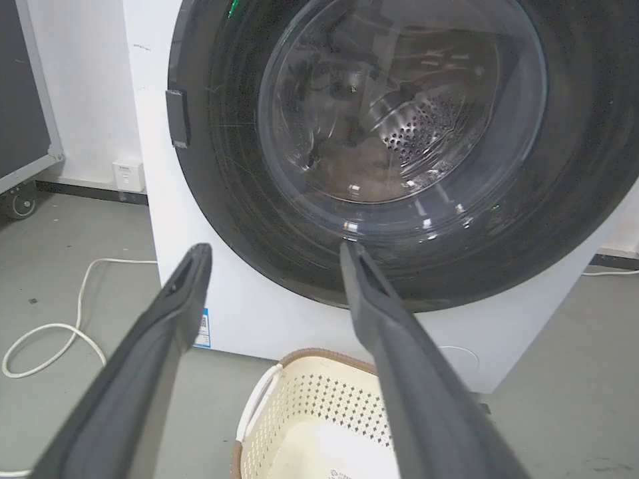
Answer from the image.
Q: Which one is less deep in the scene, the point at (88, 48) or the door @ (229, 200)?
1) the door @ (229, 200)
2) the point at (88, 48)
A: 1)
Q: please estimate depth for the point at (307, 58)
1) 21.7 cm
2) 61.8 cm
3) 104.1 cm
4) 36.7 cm
A: 4)
Q: Does the point at (38, 194) appear deeper in the image than the point at (28, 246)?
1) Yes
2) No
A: 1)
Q: Depth estimate for the point at (132, 150), please.
1) 142.0 cm
2) 97.6 cm
A: 2)
